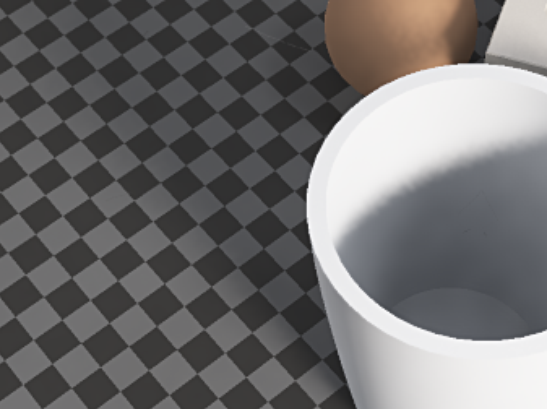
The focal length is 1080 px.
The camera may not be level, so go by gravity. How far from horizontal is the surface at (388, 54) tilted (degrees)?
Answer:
62
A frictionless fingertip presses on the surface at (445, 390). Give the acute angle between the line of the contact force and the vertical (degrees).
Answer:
87
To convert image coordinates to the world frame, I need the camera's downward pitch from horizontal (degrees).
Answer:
58
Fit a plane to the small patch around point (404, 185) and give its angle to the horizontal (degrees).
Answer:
86
